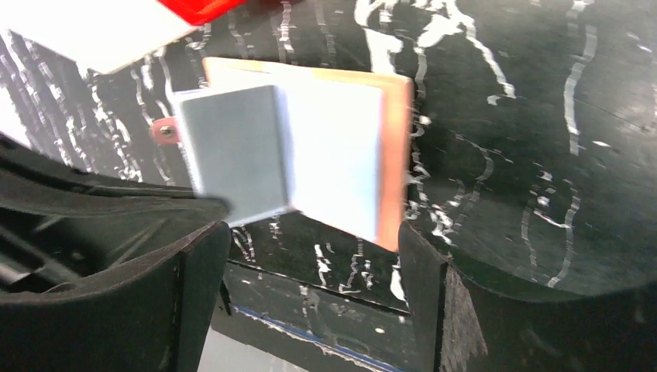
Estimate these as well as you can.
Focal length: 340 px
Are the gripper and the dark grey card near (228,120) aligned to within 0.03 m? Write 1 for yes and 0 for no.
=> 0
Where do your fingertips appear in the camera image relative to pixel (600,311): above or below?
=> above
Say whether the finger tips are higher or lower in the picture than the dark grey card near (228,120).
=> lower
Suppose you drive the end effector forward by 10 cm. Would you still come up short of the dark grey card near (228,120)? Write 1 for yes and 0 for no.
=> 0
